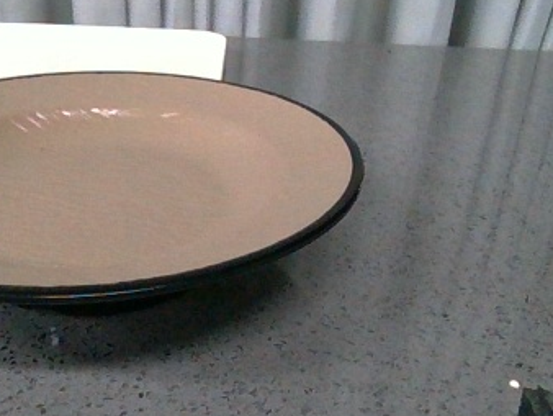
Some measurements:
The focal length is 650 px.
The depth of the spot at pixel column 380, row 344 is 24.6 centimetres.
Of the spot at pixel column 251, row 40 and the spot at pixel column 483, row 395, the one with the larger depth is the spot at pixel column 251, row 40.
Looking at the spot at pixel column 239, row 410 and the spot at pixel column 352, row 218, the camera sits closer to the spot at pixel column 239, row 410.
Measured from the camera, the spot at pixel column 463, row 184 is 39.6 centimetres away.
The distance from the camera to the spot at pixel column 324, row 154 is 28.2 centimetres.
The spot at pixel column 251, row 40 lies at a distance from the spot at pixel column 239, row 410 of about 58.1 centimetres.
